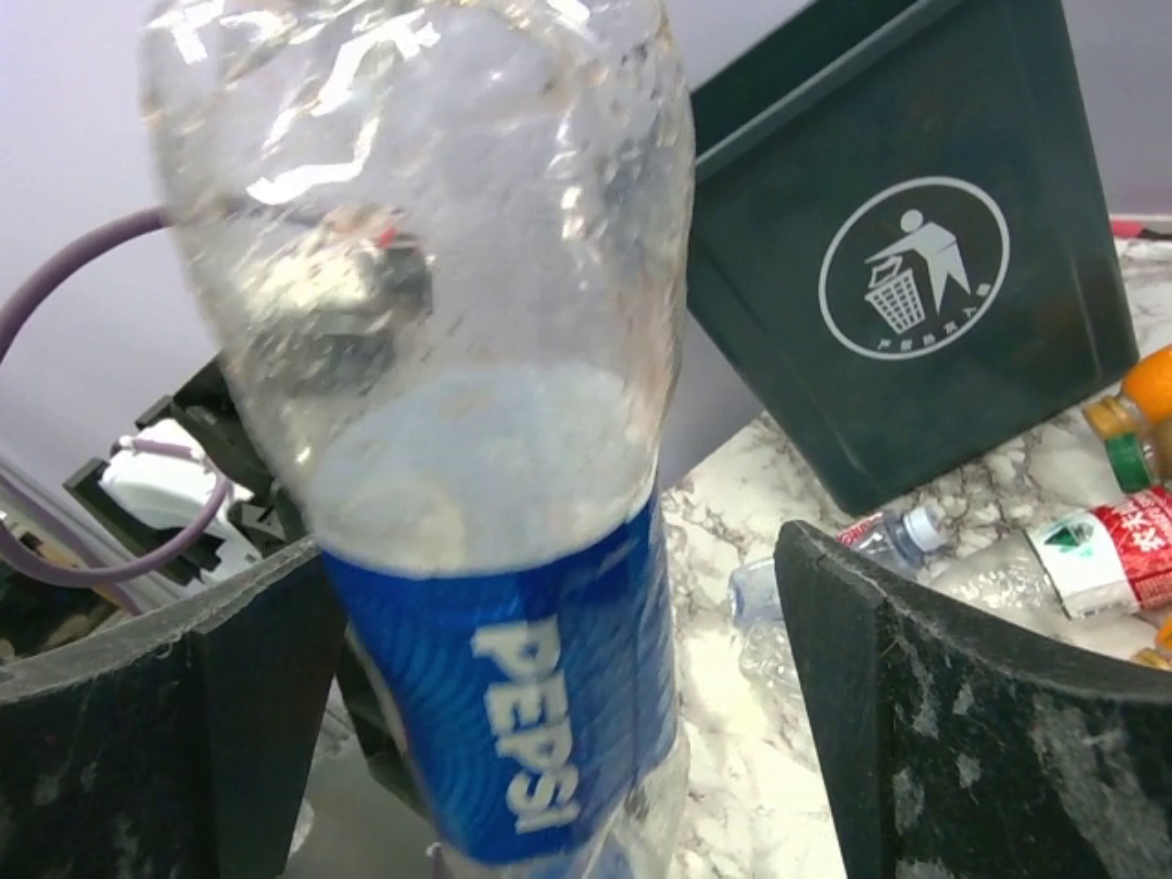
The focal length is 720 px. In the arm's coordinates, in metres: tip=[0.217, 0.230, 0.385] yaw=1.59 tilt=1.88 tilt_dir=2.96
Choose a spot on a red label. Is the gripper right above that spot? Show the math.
Red label: at (1138, 522)
Going straight down, the gripper lands: below the image
Gap right in the image ≈ 0.185 m
Gap up in the image ≈ 0.221 m
Image right, in the arm's axes = (cos(yaw), sin(yaw)) = (cos(1.59), sin(1.59)) = (-0.019, 1.000)
Image up, in the arm's axes = (-sin(yaw), cos(yaw)) = (-1.000, -0.019)
Move = gap right · image right + gap up · image up = 0.185 · (-0.019, 1.000) + 0.221 · (-1.000, -0.019) = (-0.225, 0.181) m
Target = tip + move = (0.217, 0.230) + (-0.225, 0.181) = (-0.008, 0.411) m
Length of the move = √((-0.225)² + 0.181²) = 0.289 m
Lined up (within 0.02 m)? 0.289 ≥ 0.02, so no
